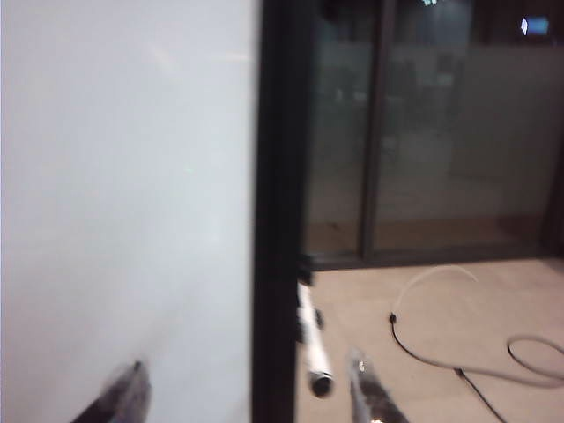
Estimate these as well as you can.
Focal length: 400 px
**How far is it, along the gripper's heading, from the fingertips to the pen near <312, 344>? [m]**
0.140 metres

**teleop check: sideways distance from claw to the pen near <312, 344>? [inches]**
Right: 1.0 inches

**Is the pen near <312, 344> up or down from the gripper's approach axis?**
Down

